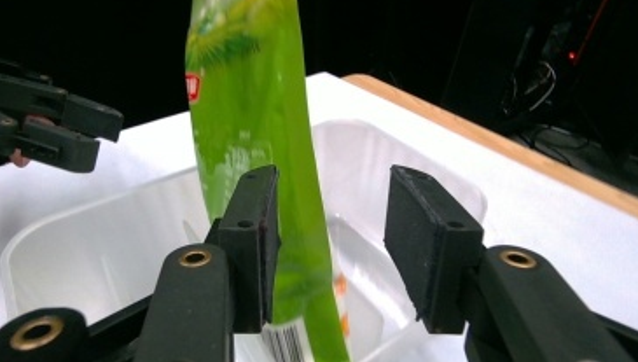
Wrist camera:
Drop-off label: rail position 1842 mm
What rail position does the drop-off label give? 1842 mm
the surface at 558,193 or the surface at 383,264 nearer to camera The surface at 383,264.
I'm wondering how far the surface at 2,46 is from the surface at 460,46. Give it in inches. 51.9 inches.
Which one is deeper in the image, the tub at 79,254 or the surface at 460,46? The surface at 460,46.
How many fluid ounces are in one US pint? 16 fluid ounces
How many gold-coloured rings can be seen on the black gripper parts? There are three gold-coloured rings.
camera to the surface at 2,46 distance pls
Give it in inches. 26.8 inches.
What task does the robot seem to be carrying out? Moving a green packet into or out of a bin
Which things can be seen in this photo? Green packet, white bin, black grippers, white table, cables
